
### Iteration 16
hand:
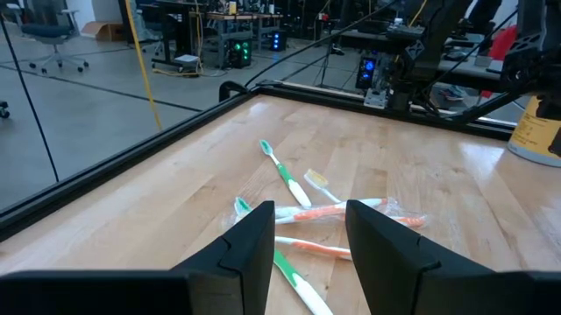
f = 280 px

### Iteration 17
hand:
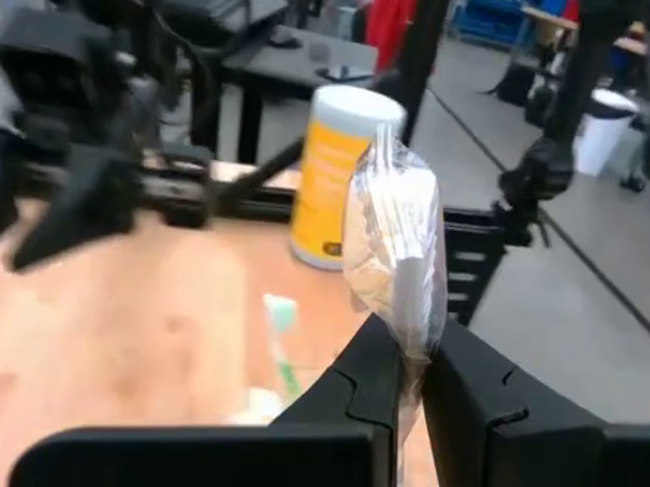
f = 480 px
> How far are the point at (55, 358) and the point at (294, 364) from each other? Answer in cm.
~21 cm
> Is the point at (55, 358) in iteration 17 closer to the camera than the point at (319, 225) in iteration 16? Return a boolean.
false
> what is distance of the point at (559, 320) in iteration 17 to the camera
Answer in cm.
~204 cm
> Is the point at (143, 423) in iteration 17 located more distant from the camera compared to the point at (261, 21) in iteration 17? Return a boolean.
false
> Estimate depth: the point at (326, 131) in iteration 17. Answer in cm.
~54 cm
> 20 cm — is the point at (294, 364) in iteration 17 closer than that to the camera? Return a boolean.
false
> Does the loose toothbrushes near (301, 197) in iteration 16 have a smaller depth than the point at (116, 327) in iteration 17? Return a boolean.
true
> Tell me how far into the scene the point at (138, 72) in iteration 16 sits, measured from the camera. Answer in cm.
~420 cm
